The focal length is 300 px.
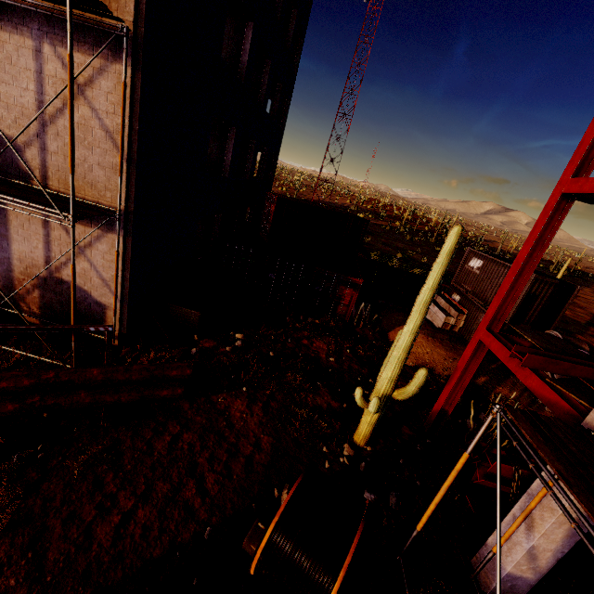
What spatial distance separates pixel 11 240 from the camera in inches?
340

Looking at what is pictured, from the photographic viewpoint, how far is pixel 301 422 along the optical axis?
8.31m

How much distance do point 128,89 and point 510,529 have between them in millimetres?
12112

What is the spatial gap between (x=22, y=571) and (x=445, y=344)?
644 inches

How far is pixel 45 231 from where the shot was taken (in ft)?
27.6

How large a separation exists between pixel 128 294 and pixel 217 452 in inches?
210

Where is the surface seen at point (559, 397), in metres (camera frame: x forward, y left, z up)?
(5.55, -4.90, -1.88)

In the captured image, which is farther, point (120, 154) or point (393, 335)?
point (393, 335)

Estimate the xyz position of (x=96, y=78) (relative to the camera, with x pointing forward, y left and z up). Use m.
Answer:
(6.95, 4.68, 5.12)

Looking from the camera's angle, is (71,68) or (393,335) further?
(393,335)

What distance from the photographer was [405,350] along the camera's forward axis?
722 cm

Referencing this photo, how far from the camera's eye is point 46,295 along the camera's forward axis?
9.16 metres

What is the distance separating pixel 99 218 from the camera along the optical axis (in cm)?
812

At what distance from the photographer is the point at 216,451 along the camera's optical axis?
23.4ft

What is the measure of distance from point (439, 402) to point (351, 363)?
12.2ft

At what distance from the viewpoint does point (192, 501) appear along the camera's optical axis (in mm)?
5969

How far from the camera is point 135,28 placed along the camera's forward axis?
661cm

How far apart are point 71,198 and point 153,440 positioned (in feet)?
18.5

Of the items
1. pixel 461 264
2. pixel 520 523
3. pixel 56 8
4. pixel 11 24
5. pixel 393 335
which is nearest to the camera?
pixel 520 523

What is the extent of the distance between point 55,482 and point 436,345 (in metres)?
15.3

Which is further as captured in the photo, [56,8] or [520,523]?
[56,8]

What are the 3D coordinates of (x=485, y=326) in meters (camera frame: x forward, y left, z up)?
(8.21, -5.22, -0.81)

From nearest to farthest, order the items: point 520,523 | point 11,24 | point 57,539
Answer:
point 57,539
point 520,523
point 11,24
